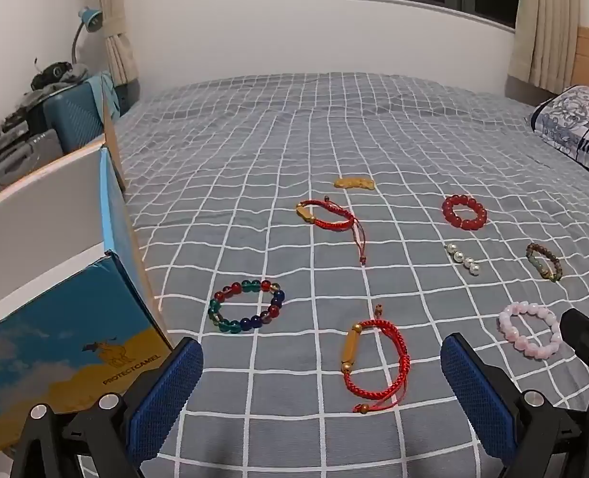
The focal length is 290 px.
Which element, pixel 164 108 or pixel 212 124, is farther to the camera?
pixel 164 108

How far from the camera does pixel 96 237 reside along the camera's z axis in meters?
0.326

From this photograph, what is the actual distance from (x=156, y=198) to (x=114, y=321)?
0.312 metres

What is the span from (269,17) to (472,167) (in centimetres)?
101.7

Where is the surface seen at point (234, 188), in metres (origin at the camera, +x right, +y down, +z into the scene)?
(-0.090, -0.074, 0.425)

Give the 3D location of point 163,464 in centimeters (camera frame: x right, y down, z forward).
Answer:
(-9.2, 14.6, 13.7)

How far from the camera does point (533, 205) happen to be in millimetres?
364

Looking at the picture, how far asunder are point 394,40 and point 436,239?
3.600 ft

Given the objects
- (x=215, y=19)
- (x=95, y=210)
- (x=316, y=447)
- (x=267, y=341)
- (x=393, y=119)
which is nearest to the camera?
(x=316, y=447)

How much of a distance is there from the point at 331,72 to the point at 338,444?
1.239 m

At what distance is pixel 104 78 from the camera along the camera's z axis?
0.923 meters

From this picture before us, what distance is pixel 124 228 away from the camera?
0.233m

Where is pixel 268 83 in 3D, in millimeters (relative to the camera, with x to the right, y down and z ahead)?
(-114, -614, 1045)

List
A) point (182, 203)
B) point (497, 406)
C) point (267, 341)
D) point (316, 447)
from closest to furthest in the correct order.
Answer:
point (497, 406), point (316, 447), point (267, 341), point (182, 203)

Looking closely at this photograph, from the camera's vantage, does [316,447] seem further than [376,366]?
No

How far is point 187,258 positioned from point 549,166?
2.767 ft

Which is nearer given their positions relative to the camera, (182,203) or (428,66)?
(182,203)

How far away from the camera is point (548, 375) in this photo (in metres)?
0.154

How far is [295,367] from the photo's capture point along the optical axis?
0.652 feet

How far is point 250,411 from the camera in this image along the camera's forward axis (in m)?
0.170

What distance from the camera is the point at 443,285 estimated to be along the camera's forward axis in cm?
25.4

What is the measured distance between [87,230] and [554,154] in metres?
1.159

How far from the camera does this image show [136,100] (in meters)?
1.176
